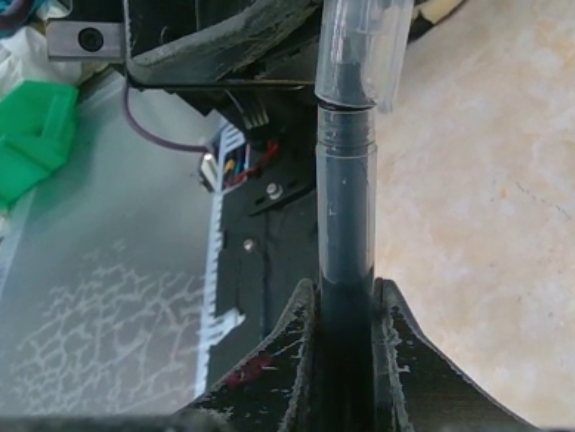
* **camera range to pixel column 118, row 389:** 555 mm
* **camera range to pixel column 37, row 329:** 700 mm
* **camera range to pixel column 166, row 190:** 678 mm
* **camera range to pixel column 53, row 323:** 683 mm
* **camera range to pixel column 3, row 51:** 941 mm
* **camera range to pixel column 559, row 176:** 381 mm
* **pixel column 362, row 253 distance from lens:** 111 mm
